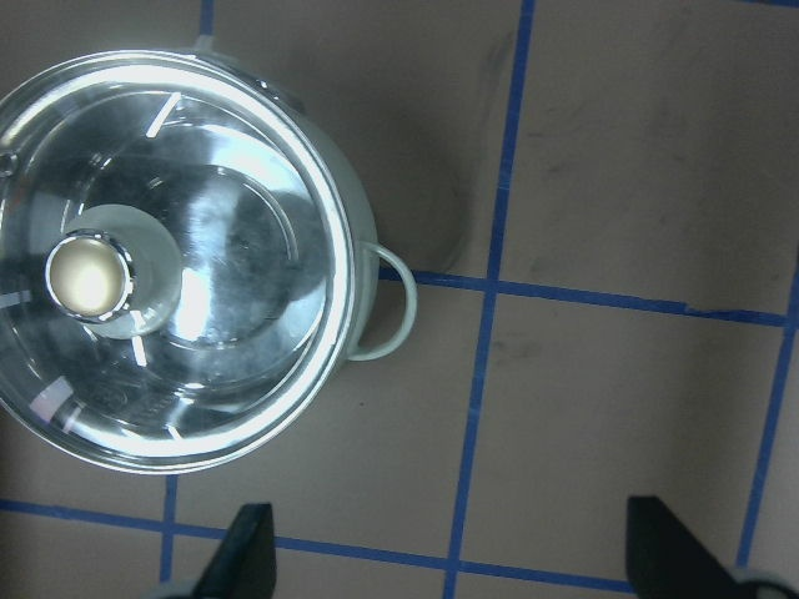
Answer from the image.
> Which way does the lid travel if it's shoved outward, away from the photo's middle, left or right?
left
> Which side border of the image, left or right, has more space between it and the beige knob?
right
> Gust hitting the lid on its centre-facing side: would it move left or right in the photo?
left
